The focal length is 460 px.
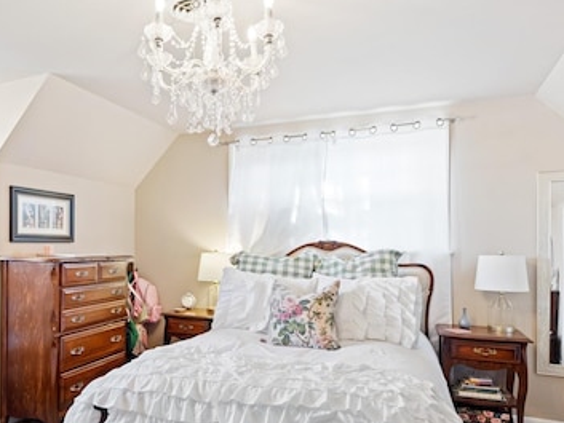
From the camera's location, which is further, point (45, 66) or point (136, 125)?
point (136, 125)

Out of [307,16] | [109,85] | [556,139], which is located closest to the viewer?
[307,16]

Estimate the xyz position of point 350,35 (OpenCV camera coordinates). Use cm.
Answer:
(34, -95, 273)

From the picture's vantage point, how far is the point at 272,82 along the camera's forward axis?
3365mm

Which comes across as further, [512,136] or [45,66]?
[512,136]

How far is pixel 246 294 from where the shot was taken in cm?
345

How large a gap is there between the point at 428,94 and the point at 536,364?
2.18m

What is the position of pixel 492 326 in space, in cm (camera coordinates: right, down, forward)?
(155, 90, 379)

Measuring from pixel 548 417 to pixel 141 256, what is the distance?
3.73 metres

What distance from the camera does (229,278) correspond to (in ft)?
11.8

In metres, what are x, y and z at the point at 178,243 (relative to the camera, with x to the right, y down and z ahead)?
(-1.08, 0.33, 4.56)

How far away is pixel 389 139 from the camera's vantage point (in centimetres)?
413

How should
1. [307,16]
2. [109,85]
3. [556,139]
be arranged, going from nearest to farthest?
1. [307,16]
2. [109,85]
3. [556,139]

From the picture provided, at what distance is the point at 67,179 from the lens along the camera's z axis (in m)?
3.75

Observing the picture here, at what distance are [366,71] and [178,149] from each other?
2.14 m

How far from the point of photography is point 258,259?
392cm

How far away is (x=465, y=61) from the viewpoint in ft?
10.5

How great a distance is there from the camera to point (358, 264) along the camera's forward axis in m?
3.71

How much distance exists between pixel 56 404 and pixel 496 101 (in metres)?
3.97

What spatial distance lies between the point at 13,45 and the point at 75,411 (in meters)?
2.08

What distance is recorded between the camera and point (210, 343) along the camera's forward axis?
266 cm

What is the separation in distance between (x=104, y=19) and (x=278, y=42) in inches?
39.3
